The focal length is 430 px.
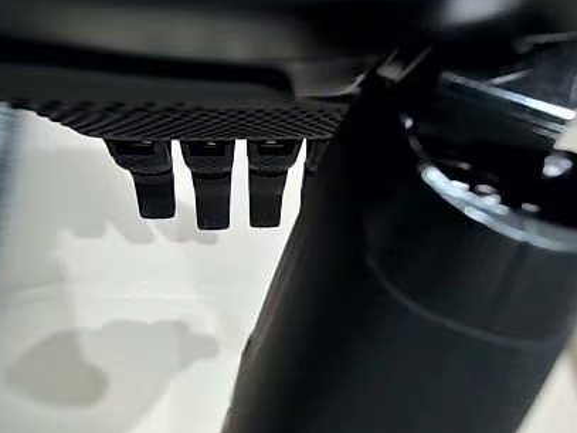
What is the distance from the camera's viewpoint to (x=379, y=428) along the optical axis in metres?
0.075

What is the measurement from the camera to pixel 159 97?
0.064 metres

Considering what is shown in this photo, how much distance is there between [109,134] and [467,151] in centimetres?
6.8

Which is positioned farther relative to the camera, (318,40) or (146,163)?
(146,163)

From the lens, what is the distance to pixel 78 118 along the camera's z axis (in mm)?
73

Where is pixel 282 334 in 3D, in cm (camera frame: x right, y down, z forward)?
(-0.1, 2.2, 8.2)

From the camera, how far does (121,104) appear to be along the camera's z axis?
66 mm

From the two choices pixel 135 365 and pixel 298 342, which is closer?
pixel 298 342

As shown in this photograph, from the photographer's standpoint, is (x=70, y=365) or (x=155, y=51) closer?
(x=155, y=51)

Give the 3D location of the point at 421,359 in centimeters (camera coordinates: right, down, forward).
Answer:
(1.9, 2.1, 6.7)

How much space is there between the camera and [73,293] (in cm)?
26.2

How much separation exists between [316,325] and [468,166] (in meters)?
0.035

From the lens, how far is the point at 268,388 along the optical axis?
0.087 metres

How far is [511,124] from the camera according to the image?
6.2cm

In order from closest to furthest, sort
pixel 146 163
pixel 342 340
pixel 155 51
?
1. pixel 155 51
2. pixel 342 340
3. pixel 146 163

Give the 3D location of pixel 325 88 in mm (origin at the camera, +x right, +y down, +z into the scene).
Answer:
(6, -20, 65)

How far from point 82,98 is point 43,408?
245mm

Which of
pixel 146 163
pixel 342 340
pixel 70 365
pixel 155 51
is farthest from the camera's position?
pixel 70 365

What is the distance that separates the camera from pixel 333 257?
7.0 centimetres

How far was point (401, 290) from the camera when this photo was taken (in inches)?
2.49

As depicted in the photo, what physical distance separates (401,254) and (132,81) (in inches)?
1.76
